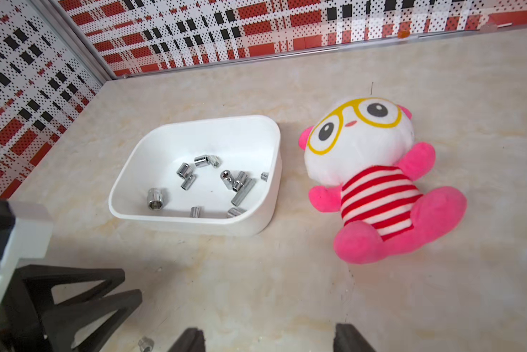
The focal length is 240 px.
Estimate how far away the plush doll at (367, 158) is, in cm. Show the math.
Real size: about 16.6 cm
Endpoints: (340, 104), (413, 250)
Apparent size = sqrt((413 - 340)^2 + (250 - 104)^2) = 163 px
Depth = focal length * real size / apparent size = 240 * 16.6 / 163 = 24.4 cm
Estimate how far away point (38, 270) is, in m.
0.207
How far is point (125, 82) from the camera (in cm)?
68.7
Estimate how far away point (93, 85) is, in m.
0.755
